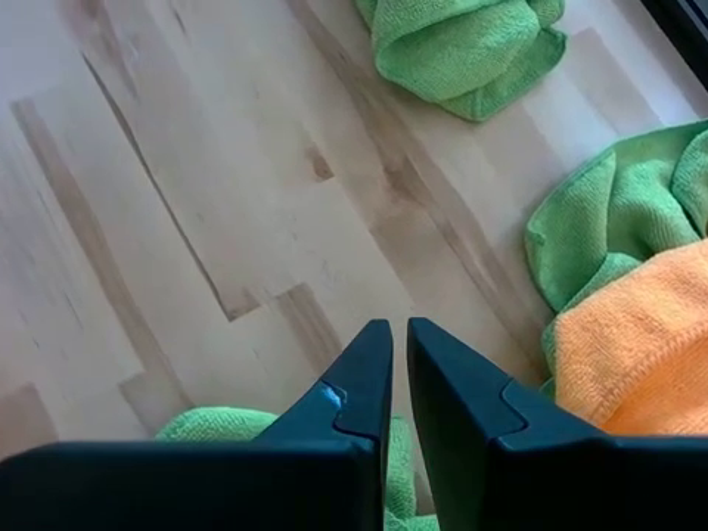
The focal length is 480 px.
**Determine the displacement, expressed in the gripper frame, that brings the fingertips to the orange towel @ [698, 344].**
I'd say 5.3 inches to the right, 1.9 inches down and 3.3 inches forward.

**How far in the gripper's pointing direction does the lime green towel @ [633, 208] lie beyond the fingertips?**
6.8 inches forward.

**left or right of the gripper, the lime green towel @ [633, 208]?**
Right!

